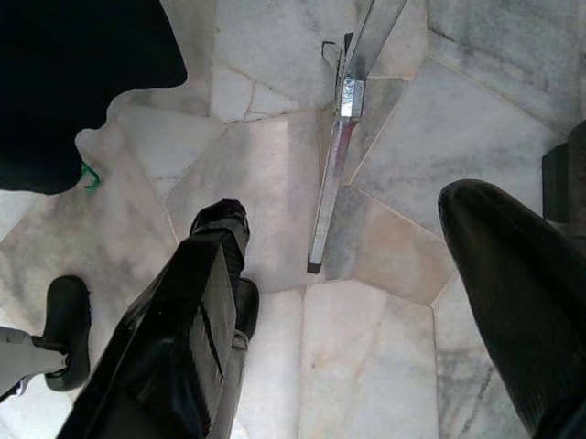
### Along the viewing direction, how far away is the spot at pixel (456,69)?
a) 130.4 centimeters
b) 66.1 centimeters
b) 66.1 centimeters

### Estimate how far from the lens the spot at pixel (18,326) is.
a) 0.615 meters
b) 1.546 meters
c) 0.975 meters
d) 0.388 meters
a) 0.615 meters

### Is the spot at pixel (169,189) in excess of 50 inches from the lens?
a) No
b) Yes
a) No

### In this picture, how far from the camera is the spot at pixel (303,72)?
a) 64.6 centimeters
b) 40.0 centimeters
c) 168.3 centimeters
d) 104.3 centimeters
a) 64.6 centimeters

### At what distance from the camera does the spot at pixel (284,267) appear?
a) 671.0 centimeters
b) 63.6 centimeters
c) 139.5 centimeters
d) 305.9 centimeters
b) 63.6 centimeters

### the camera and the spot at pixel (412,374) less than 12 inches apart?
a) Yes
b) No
b) No

